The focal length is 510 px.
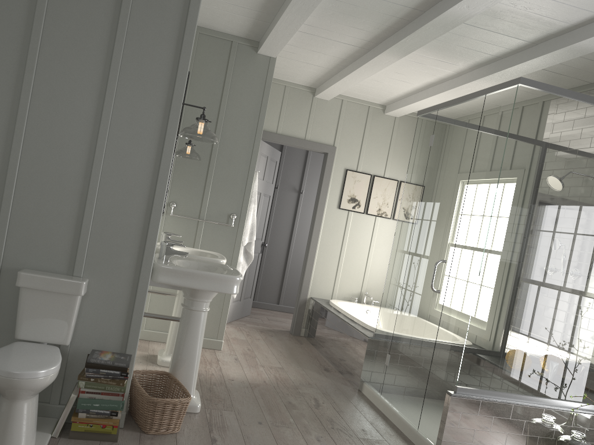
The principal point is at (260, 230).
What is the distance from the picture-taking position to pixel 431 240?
3.63 meters

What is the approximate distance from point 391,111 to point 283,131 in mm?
1229

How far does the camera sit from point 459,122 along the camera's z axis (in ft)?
11.7

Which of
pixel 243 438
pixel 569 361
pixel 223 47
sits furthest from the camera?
pixel 223 47

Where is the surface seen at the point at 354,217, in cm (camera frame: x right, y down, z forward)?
(108, -15, 591)

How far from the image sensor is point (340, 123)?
579 centimetres

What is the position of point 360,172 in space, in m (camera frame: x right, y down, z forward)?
(1.14, -0.67, 5.87)

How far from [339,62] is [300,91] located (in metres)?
1.03

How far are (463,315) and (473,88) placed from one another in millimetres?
2218

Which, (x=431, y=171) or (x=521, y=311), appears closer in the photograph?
(x=521, y=311)

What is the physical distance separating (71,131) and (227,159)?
2.05 m

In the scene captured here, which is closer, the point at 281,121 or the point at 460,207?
the point at 460,207

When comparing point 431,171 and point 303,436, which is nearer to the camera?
point 303,436

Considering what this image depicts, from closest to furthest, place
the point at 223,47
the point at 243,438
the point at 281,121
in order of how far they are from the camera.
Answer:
the point at 243,438
the point at 223,47
the point at 281,121

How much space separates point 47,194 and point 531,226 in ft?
9.09

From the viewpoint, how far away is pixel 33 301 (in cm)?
256

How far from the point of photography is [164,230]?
4507 millimetres

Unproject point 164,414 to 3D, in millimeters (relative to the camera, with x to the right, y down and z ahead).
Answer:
(-523, 991, 2766)

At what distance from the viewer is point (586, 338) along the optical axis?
321cm

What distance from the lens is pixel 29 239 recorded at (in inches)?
104

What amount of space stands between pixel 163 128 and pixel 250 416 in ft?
6.15

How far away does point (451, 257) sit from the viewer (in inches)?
132

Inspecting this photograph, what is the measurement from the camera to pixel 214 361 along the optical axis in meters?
4.30
